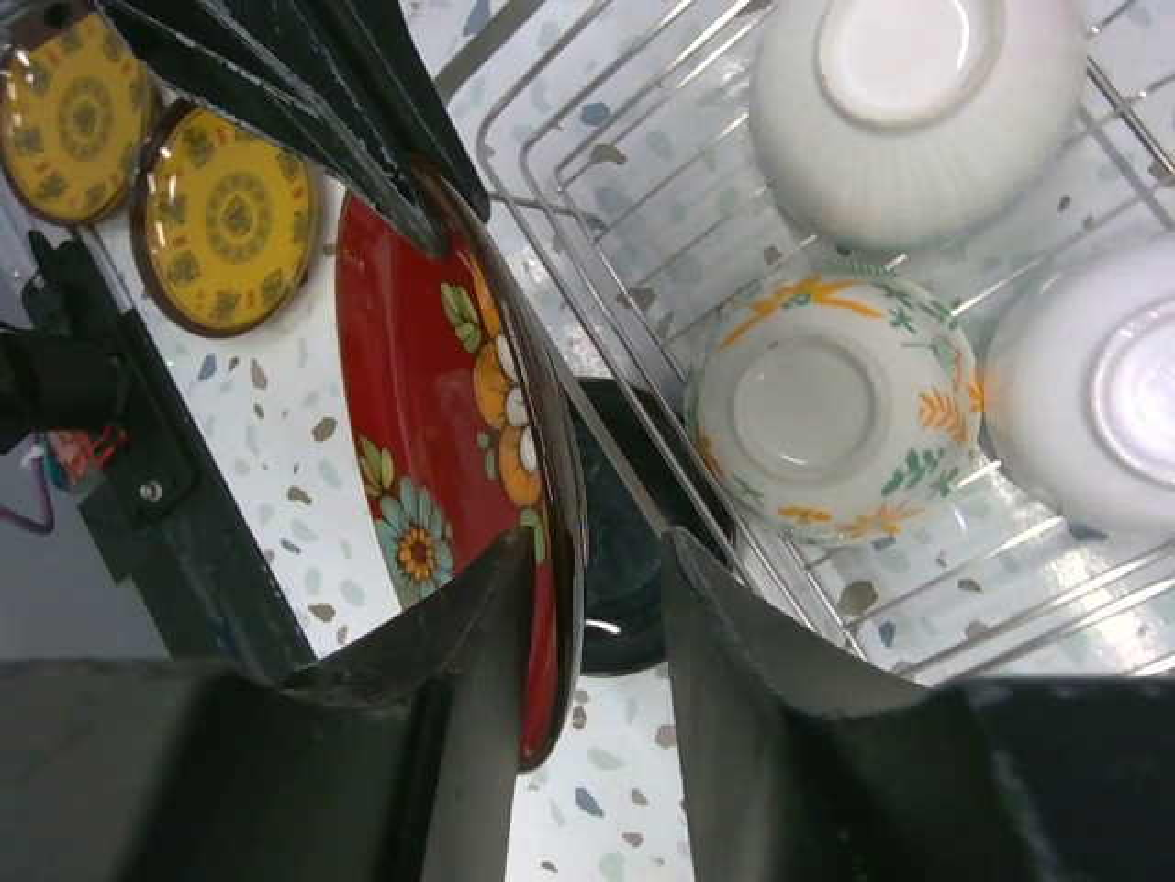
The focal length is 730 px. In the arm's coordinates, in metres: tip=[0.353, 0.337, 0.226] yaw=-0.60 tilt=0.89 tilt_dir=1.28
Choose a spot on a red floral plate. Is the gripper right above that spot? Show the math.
Red floral plate: pixel (454, 430)
Where the gripper would land: (595, 539)
Error right in the image ≈ -0.054 m
Error up in the image ≈ 0.021 m
Image right, in the arm's axes = (cos(yaw), sin(yaw)) = (cos(-0.60), sin(-0.60)) = (0.825, -0.565)
Image up, in the arm's axes = (-sin(yaw), cos(yaw)) = (0.565, 0.825)
Move = error right × image right + error up × image up = -0.054 × (0.825, -0.565) + 0.021 × (0.565, 0.825) = (-0.033, 0.048) m
Goal = tip + move = (0.353, 0.337) + (-0.033, 0.048) = (0.320, 0.385) m
Length of the move = √((-0.033)² + 0.048²) = 0.058 m
Lined up (within 0.02 m)? 0.058 ≥ 0.02, so no
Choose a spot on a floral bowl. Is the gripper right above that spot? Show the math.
Floral bowl: pixel (834, 394)
Where the gripper would land: (595, 539)
Error right in the image ≈ 0.040 m
Error up in the image ≈ 0.033 m
Image right, in the arm's axes = (cos(yaw), sin(yaw)) = (cos(-0.60), sin(-0.60)) = (0.825, -0.565)
Image up, in the arm's axes = (-sin(yaw), cos(yaw)) = (0.565, 0.825)
Move = error right × image right + error up × image up = 0.040 × (0.825, -0.565) + 0.033 × (0.565, 0.825) = (0.052, 0.005) m
Goal = tip + move = (0.353, 0.337) + (0.052, 0.005) = (0.405, 0.342) m
Length of the move = √(0.052² + 0.005²) = 0.052 m
Lined up (within 0.02 m)? 0.052 ≥ 0.02, so no
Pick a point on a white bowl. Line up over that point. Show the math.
White bowl: pixel (907, 118)
Where the gripper would land: (595, 539)
Error right in the image ≈ 0.062 m
Error up in the image ≈ 0.121 m
Image right, in the arm's axes = (cos(yaw), sin(yaw)) = (cos(-0.60), sin(-0.60)) = (0.825, -0.565)
Image up, in the arm's axes = (-sin(yaw), cos(yaw)) = (0.565, 0.825)
Move = error right × image right + error up × image up = 0.062 × (0.825, -0.565) + 0.121 × (0.565, 0.825) = (0.120, 0.065) m
Goal = tip + move = (0.353, 0.337) + (0.120, 0.065) = (0.473, 0.402) m
Length of the move = √(0.120² + 0.065²) = 0.136 m
Lined up already (within 0.02 m)? 0.136 ≥ 0.02, so no
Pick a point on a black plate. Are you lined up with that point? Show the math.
Black plate: pixel (621, 633)
Where the gripper would land: (595, 539)
Error right in the image ≈ -0.065 m (measured in the arm's xy plane; from this camera angle, the point appears right of the landing spot)
Error up in the image ≈ -0.083 m
Image right, in the arm's axes = (cos(yaw), sin(yaw)) = (cos(-0.60), sin(-0.60)) = (0.825, -0.565)
Image up, in the arm's axes = (-sin(yaw), cos(yaw)) = (0.565, 0.825)
Move = error right × image right + error up × image up = -0.065 × (0.825, -0.565) + (-0.083) × (0.565, 0.825) = (-0.101, -0.032) m
Goal = tip + move = (0.353, 0.337) + (-0.101, -0.032) = (0.252, 0.305) m
Length of the move = √((-0.101)² + (-0.032)²) = 0.106 m
Lined up (within 0.02 m)? 0.106 ≥ 0.02, so no
